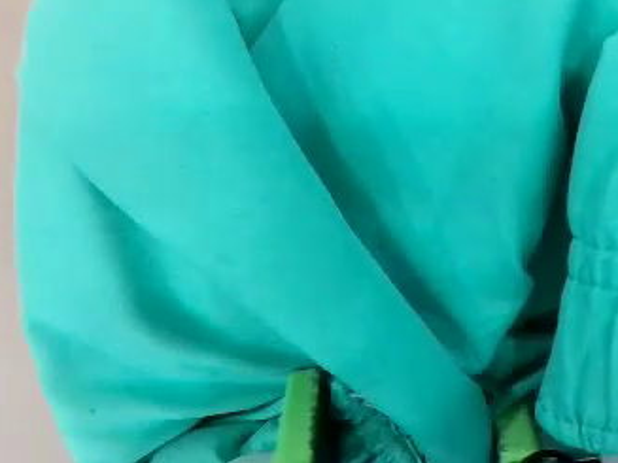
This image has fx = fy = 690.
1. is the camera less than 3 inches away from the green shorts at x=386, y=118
No.
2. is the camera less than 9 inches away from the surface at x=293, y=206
Yes.
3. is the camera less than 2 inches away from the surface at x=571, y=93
No.
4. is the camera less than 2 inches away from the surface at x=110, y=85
No.
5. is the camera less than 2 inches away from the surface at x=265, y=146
No.
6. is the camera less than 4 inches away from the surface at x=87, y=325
No.
